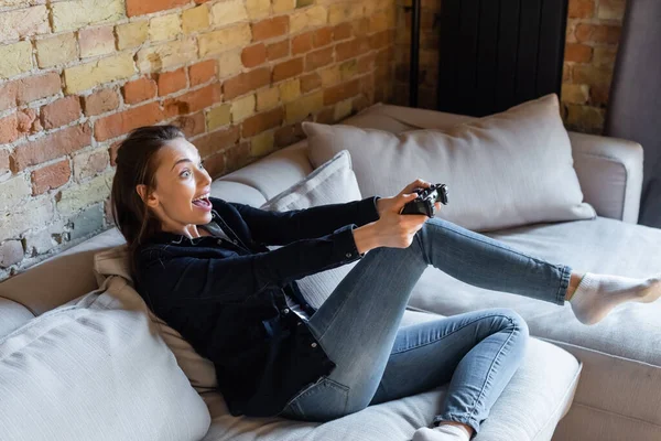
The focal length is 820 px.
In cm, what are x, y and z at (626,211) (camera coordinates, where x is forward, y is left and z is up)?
(262, -95, 3)

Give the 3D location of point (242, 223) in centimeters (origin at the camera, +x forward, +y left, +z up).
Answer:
(188, 20, -1)

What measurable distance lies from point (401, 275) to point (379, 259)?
0.06 meters

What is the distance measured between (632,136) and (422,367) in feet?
4.68

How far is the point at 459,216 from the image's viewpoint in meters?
2.44

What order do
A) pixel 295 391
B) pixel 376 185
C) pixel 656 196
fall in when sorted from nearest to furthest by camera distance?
pixel 295 391 → pixel 376 185 → pixel 656 196

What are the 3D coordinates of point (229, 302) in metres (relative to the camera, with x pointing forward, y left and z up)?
(1.64, 0.20, -0.17)

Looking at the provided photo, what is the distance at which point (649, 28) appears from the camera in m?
2.66

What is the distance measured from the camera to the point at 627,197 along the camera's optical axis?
2600mm

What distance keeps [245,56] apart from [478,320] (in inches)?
43.8

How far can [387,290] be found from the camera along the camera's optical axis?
169 cm

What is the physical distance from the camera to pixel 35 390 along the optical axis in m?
1.40

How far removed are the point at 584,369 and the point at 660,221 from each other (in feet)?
3.56

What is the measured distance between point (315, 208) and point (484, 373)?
537 mm

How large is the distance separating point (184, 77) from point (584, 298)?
1.21 meters

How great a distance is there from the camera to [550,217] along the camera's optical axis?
253cm

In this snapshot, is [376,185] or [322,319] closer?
[322,319]

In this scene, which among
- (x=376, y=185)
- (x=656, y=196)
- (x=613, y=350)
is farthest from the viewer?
(x=656, y=196)

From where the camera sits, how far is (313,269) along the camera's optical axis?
159 cm

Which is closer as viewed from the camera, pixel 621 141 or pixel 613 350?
pixel 613 350

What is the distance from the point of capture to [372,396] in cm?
174

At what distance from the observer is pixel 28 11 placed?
1.77 metres

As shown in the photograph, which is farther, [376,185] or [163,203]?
[376,185]
